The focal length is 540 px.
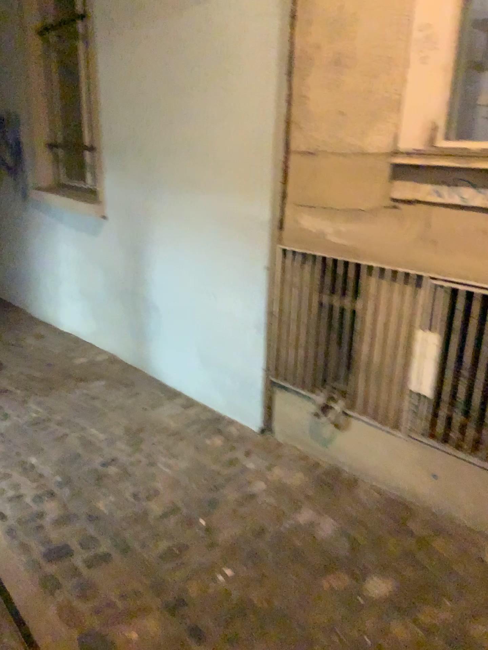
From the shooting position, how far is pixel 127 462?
241 centimetres

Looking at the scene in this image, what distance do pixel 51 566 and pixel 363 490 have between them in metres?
1.16

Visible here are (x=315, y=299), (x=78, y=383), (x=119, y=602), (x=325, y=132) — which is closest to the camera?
(x=119, y=602)

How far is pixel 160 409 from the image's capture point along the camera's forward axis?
294cm

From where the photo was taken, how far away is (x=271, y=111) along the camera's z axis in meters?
2.12

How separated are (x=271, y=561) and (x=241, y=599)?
0.19 meters

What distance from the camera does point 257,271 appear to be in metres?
2.37

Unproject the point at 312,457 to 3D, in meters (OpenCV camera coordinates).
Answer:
(0.30, 0.60, 2.33)

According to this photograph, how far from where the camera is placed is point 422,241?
1.79 m

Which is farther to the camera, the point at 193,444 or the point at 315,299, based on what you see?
the point at 193,444

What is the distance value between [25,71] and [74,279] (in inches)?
68.2

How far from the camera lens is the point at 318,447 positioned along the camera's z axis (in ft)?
7.63

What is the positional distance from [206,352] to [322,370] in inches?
31.1

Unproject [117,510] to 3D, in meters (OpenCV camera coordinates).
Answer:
(-0.48, 0.74, 2.06)

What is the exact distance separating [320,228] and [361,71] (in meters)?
0.57

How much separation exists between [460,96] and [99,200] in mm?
2595

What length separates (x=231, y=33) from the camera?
2.22m

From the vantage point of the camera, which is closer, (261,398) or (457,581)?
(457,581)

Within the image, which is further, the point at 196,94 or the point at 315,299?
the point at 196,94

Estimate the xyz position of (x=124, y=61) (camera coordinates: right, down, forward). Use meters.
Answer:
(-0.67, -1.45, 3.04)

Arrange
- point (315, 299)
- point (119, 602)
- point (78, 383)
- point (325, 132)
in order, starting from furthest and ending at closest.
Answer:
point (78, 383) > point (315, 299) > point (325, 132) > point (119, 602)

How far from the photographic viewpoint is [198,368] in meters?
2.92

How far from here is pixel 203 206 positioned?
263cm
